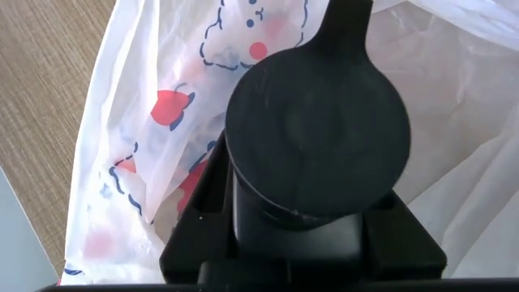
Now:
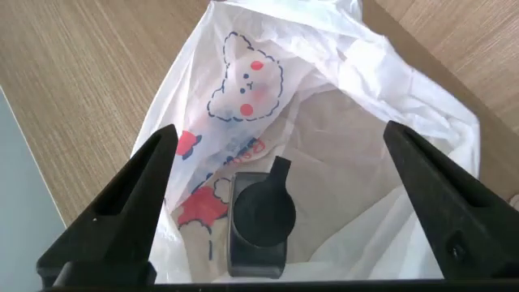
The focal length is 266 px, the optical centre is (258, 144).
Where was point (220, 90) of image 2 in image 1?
[217, 25]
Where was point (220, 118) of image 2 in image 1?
[221, 67]
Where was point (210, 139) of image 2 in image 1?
[210, 95]
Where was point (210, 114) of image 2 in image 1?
[206, 62]
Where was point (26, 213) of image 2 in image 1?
out of view
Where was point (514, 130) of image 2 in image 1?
out of view
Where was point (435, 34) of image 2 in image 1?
out of view
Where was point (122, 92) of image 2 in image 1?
[88, 46]
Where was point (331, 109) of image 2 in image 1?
[379, 40]
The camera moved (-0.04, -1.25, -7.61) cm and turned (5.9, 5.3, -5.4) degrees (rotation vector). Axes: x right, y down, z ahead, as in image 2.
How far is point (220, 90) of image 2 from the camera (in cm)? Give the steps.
Match in image 1: (217, 25)
Lens distortion: small
Corrected for the turn = (217, 25) rotated by (-5.9, -5.3, 5.4) degrees = (204, 51)
Shift in y = 51 - 90 = -39 px
Pixels from centre = 51 - 144 = -93 px
Depth = (focal length * move down - pixels from centre * move ahead) / shift = (266 * (-1.25) - (-93) * (-7.61)) / (-39) = (-332.5 - 707.73) / (-39) = -1040.23 / (-39) = 26.7 cm
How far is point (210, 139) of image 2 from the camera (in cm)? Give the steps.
Match in image 1: (210, 95)
Lens distortion: small
Corrected for the turn = (210, 95) rotated by (-5.9, -5.3, 5.4) degrees = (189, 117)
Shift in y = 117 - 139 = -22 px
Pixels from centre = 117 - 144 = -27 px
Depth = (focal length * move down - pixels from centre * move ahead) / shift = (266 * (-1.25) - (-27) * (-7.61)) / (-22) = (-332.5 - 205.47) / (-22) = -537.97 / (-22) = 24.5 cm
